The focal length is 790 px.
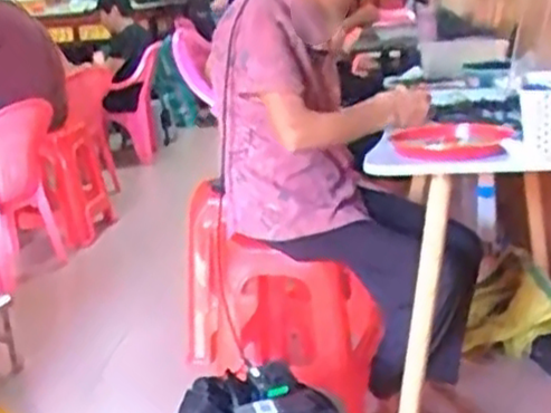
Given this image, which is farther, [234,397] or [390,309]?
[390,309]

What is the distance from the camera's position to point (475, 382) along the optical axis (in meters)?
2.06

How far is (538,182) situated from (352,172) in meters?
0.64

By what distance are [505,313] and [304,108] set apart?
106.5 cm

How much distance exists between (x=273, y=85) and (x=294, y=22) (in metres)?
0.18

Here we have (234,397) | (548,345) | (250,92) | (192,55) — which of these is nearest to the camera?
(234,397)

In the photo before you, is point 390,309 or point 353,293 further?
point 353,293

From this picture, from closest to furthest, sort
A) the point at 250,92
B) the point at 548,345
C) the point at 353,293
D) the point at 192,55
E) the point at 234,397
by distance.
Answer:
the point at 234,397 < the point at 250,92 < the point at 353,293 < the point at 548,345 < the point at 192,55

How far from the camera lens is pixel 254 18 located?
1620mm

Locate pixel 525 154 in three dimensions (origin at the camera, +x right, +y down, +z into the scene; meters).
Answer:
(0.429, -0.089, 1.334)

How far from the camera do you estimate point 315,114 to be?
1633 millimetres

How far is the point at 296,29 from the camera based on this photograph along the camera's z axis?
5.315 feet

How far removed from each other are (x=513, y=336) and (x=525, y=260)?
27.5 cm

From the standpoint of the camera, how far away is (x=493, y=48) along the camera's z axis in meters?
2.51

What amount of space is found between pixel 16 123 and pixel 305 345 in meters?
1.39

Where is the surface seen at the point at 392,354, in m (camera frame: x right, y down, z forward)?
(0.272, 0.343, 1.815)

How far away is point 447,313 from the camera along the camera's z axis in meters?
1.89

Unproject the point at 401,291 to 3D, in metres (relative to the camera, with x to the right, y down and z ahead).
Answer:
(0.275, 0.186, 1.707)

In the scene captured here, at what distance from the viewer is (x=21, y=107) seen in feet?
9.26

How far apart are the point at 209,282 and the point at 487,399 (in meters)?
0.80

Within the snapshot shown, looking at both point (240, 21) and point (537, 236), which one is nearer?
point (240, 21)

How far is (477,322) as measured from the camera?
2426 millimetres

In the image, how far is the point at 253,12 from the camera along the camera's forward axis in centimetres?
163.5
